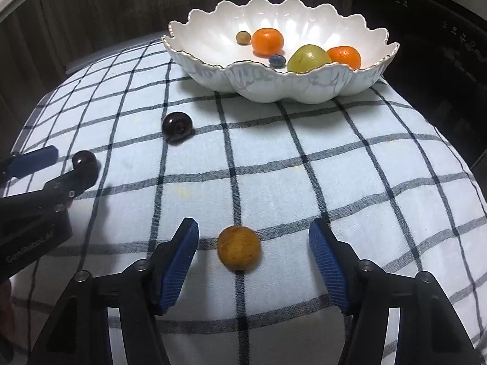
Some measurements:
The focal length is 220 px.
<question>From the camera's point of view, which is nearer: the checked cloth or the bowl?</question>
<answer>checked cloth</answer>
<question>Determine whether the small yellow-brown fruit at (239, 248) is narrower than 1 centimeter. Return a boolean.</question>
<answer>False</answer>
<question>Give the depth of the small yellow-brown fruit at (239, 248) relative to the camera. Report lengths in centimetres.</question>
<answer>11.2</answer>
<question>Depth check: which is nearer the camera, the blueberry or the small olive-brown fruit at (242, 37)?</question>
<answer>blueberry</answer>
